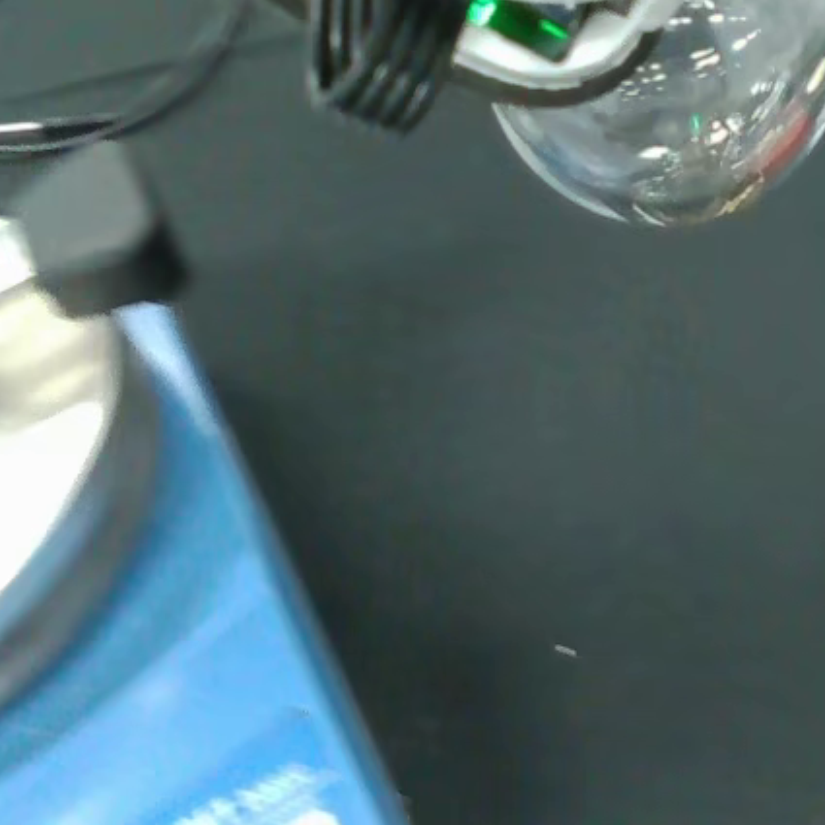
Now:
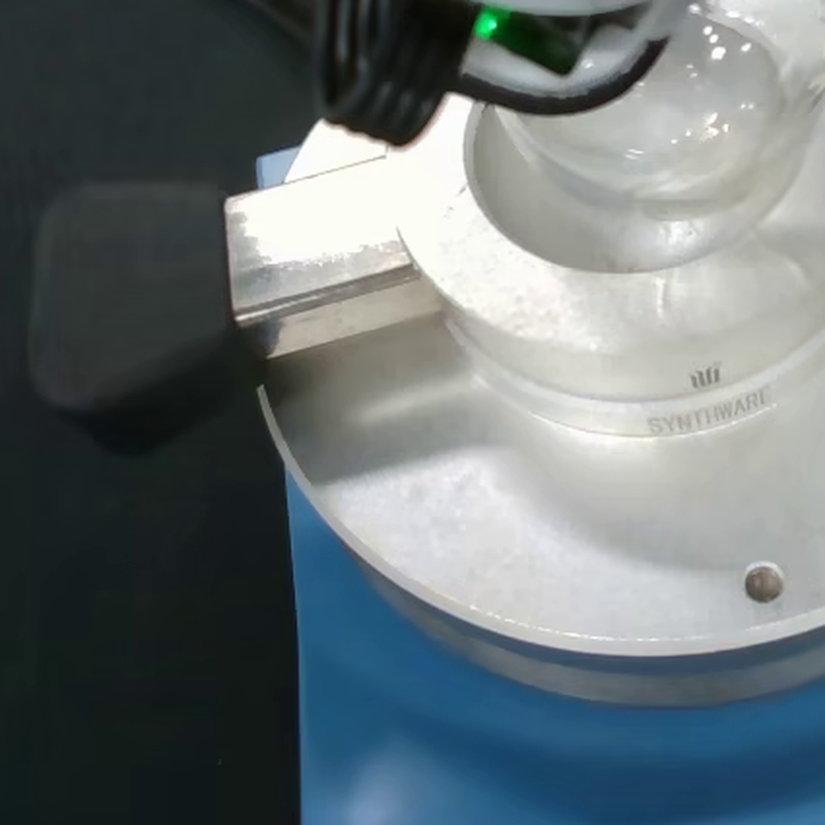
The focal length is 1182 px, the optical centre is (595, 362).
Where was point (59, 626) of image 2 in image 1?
out of view
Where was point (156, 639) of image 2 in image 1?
out of view
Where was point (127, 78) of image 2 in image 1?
out of view
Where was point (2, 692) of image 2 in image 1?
out of view
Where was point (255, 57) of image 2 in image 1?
out of view
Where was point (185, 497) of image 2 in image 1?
out of view
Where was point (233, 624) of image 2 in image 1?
out of view
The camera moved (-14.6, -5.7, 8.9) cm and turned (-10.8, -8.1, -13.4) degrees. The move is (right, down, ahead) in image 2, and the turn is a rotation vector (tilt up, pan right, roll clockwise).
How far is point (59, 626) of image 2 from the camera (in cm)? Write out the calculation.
Match in image 1: out of view, so can't triangulate
Estimated depth ~ 27.4 cm
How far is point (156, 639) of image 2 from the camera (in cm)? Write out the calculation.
Match in image 1: out of view, so can't triangulate
Estimated depth ~ 27.0 cm
